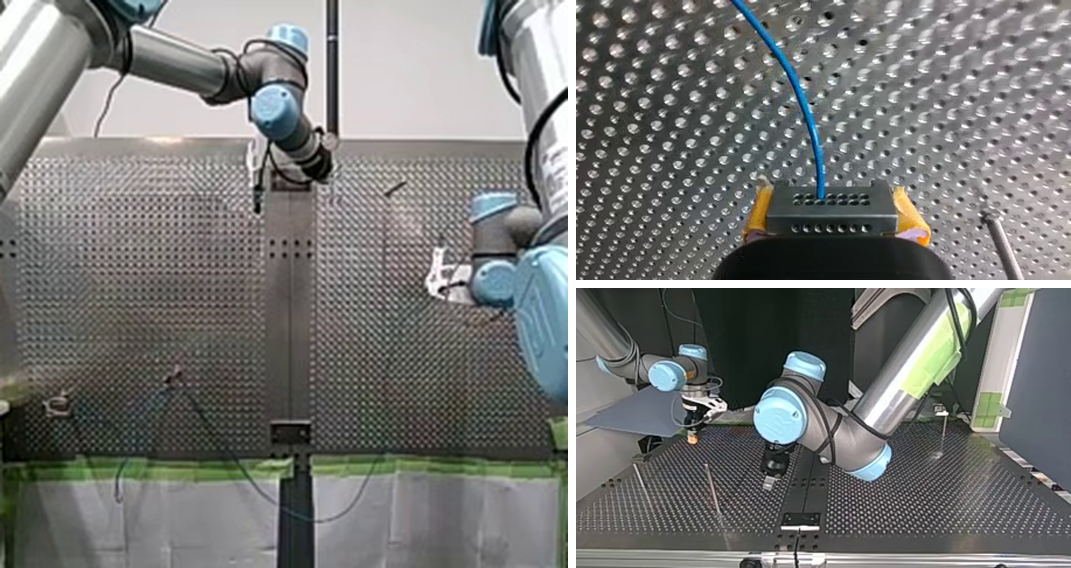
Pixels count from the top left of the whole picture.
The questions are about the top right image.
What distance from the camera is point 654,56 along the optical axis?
23.5 centimetres

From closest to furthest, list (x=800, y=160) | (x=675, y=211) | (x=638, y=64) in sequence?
1. (x=638, y=64)
2. (x=800, y=160)
3. (x=675, y=211)

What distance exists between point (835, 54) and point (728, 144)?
11.3cm

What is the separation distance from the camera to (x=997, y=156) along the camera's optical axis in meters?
0.274

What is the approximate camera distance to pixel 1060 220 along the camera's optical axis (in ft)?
1.038

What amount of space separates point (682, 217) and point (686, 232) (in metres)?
0.023

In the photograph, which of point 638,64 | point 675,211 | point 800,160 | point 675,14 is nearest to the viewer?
point 675,14

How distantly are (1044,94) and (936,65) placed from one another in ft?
0.258

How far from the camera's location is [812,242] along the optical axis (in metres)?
0.082

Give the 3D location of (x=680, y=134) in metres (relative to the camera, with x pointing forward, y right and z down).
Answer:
(0.275, -0.113, -0.012)

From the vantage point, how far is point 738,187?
0.308 meters

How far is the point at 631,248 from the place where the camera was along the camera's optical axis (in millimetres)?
373

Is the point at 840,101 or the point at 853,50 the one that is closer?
the point at 853,50

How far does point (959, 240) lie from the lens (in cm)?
33.9

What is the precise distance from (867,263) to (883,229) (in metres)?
0.032

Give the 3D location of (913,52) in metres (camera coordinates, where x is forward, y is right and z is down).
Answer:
(0.225, 0.056, -0.063)

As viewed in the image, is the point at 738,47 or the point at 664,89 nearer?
the point at 738,47

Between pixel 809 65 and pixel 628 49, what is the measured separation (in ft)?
0.393

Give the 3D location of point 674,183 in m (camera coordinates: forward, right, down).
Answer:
(0.309, -0.132, 0.030)

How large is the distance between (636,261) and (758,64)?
0.941ft

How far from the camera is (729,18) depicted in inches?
8.57

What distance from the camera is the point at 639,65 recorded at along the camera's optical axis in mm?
240

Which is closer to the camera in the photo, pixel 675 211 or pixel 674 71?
pixel 674 71
